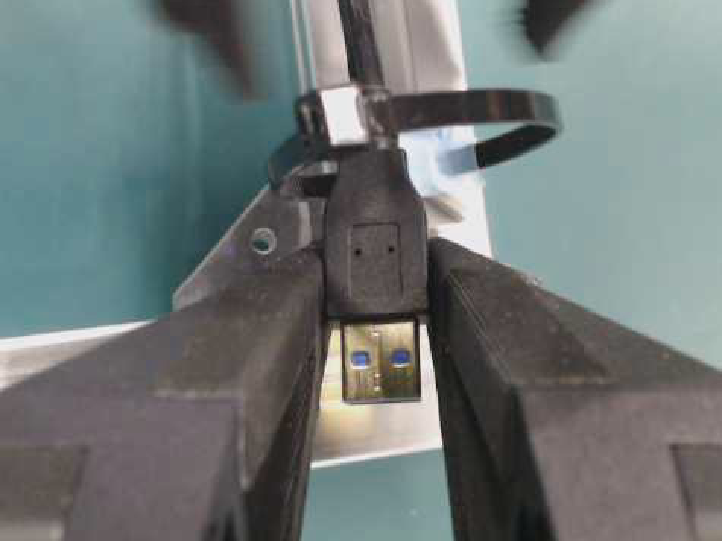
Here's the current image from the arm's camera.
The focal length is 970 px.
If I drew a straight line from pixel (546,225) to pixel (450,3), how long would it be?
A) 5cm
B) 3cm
A
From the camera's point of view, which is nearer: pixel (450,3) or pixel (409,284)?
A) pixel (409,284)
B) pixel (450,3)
A
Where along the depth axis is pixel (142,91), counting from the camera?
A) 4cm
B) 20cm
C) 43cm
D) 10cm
B
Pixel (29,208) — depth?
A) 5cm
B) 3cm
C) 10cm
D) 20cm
D
